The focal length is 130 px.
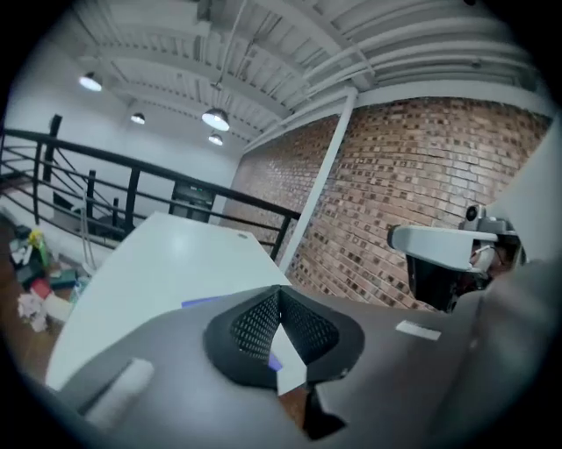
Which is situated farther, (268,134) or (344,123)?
(268,134)

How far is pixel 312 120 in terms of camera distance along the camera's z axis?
179.8 cm

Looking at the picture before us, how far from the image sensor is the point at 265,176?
106.80 inches

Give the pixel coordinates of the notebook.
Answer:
[203, 302]

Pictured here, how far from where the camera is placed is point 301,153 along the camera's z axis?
1822 mm

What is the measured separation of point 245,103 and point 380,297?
172.82 inches

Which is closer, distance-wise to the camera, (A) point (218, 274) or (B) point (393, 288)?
(A) point (218, 274)

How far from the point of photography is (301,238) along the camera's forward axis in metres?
1.426

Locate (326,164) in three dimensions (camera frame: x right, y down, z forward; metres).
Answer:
(0.423, -0.539, 1.142)

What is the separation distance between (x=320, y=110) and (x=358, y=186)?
1.552 m

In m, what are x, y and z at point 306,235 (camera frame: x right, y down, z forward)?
(0.275, 0.142, 1.379)

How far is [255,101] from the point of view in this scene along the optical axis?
208.4 cm

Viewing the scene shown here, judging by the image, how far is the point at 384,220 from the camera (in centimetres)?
79.1

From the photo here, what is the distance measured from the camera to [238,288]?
1.214 ft

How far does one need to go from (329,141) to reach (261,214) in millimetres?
1668

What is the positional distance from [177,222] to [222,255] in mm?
352

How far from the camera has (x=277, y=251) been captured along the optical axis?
1469 mm

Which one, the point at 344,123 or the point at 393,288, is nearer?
the point at 393,288
